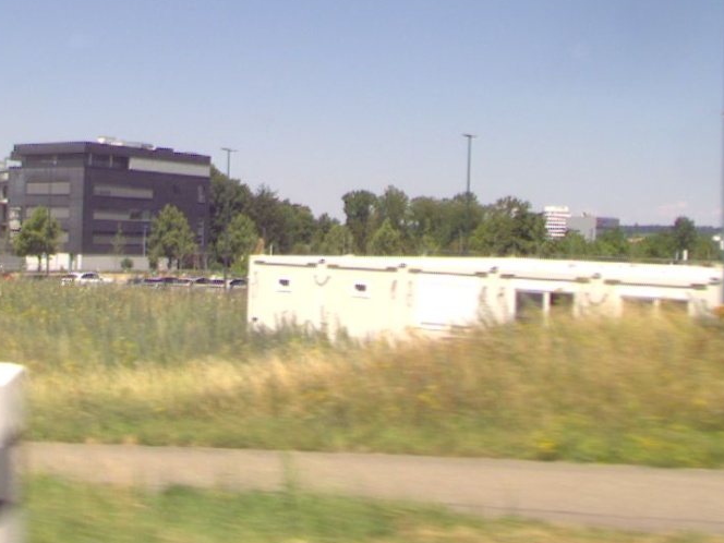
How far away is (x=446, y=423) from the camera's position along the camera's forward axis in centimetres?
1393

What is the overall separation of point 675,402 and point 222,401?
5899 mm

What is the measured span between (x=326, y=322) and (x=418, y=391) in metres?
20.8

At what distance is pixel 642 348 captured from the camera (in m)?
16.1

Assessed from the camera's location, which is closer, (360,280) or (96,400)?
(96,400)

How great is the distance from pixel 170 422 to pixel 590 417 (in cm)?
554

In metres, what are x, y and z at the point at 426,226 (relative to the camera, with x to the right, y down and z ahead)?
(4.34, -3.17, 79.07)

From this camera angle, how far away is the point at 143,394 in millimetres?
17222

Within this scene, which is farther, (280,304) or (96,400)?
(280,304)

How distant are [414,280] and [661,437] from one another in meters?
21.5

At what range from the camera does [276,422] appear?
14.5m

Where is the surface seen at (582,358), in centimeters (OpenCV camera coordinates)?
(280, 108, 1487)

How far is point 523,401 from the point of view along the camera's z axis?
13.8 meters

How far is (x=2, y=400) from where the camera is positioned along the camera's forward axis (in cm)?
1834

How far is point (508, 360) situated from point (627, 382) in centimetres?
249

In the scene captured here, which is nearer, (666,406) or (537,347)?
(666,406)

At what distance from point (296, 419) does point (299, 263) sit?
21.8m

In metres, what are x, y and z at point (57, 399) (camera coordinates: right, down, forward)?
(-5.30, 2.15, 18.08)

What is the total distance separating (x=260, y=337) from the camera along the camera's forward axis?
3227 cm

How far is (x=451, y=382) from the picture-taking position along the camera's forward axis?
15195 millimetres

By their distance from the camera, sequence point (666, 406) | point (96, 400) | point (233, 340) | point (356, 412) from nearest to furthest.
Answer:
point (666, 406), point (356, 412), point (96, 400), point (233, 340)

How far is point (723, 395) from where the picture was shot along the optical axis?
13434mm

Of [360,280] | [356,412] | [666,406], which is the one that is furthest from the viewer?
[360,280]
